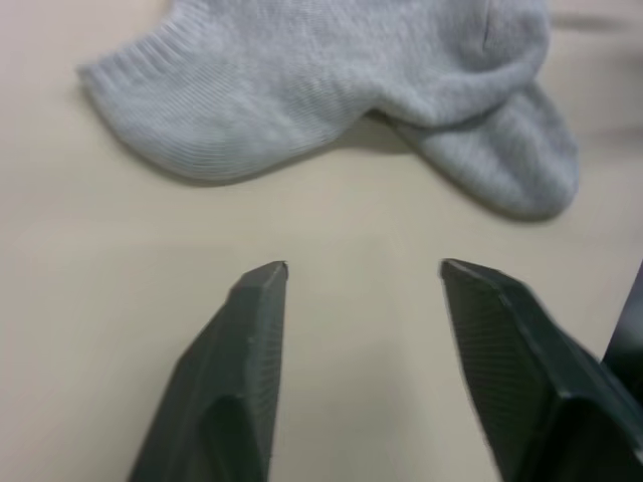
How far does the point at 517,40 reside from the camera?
0.17m

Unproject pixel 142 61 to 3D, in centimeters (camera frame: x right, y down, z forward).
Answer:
(-6.1, -6.2, 13.7)

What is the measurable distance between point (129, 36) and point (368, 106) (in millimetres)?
90

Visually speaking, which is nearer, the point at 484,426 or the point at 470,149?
the point at 484,426

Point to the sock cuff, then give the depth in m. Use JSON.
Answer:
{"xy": [129, 63], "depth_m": 0.135}

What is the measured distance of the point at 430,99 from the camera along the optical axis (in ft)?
0.55

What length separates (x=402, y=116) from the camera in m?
0.16

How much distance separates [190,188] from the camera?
0.13 meters

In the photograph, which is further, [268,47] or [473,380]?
[268,47]

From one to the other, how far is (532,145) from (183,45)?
15.2cm

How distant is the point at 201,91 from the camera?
139 mm

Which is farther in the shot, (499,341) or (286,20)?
(286,20)

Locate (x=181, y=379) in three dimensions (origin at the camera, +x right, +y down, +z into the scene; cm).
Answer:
(-2.1, 2.2, 6.1)

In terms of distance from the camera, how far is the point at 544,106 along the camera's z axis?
0.19m

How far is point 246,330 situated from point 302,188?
0.258 ft

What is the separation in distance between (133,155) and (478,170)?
0.13m

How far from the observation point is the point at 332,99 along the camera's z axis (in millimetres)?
153

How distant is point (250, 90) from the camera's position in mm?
144
